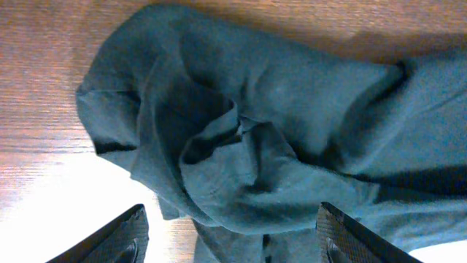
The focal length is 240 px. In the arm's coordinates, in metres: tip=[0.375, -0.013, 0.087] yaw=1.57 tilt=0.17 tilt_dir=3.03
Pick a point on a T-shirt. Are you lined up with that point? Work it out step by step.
T-shirt: pixel (261, 127)
Where the gripper would land: (231, 152)
Gap right in the image ≈ 0.023 m
Gap up in the image ≈ 0.010 m
Image right, in the arm's axes = (cos(yaw), sin(yaw)) = (cos(1.57), sin(1.57)) = (0.001, 1.000)
Image up, in the arm's axes = (-sin(yaw), cos(yaw)) = (-1.000, 0.001)
Move = gap right * image right + gap up * image up = 0.023 * (0.001, 1.000) + 0.010 * (-1.000, 0.001) = (-0.010, 0.023) m
Target = tip + move = (0.375, -0.013) + (-0.010, 0.023) = (0.365, 0.010) m
Length of the move = sqrt((-0.010)^2 + 0.023^2) = 0.025 m
Lined up (within 0.02 m)? 0.025 >= 0.02, so no
